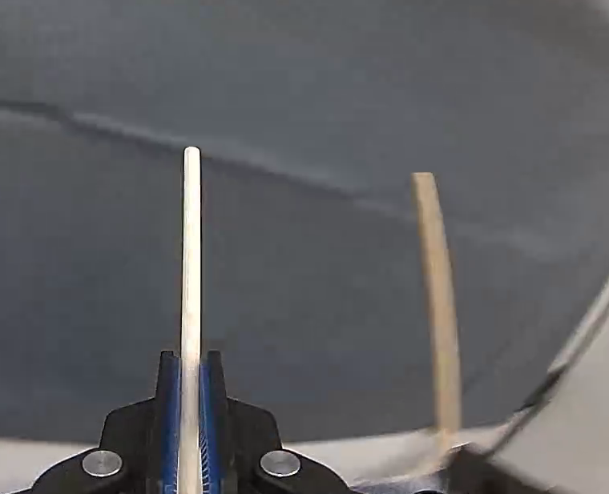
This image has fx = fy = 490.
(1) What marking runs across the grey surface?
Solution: A long crease or fold line runs across it at a slant.
(2) What is the distance between the camera and the large grey backdrop at (66, 45)? Reply in plain English.
Solution: About 21.8cm.
(3) How distant is the large grey backdrop at (66, 45) from the spot at (226, 291)? Reply in plain English.
Solution: Roughly 20.7cm.
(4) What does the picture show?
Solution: A black gripper with blue-lined jaws holds a thin, pale stick upright in front of a dark grey surface, with another tan stick standing to the right.
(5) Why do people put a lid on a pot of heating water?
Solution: The lid traps heat, so the water boils sooner.
(6) Would you say the spot at (84, 272) is behind the spot at (552, 215), depth-wise, from the camera's view?
Solution: No.
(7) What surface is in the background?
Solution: A dark grey, fabric-like surface
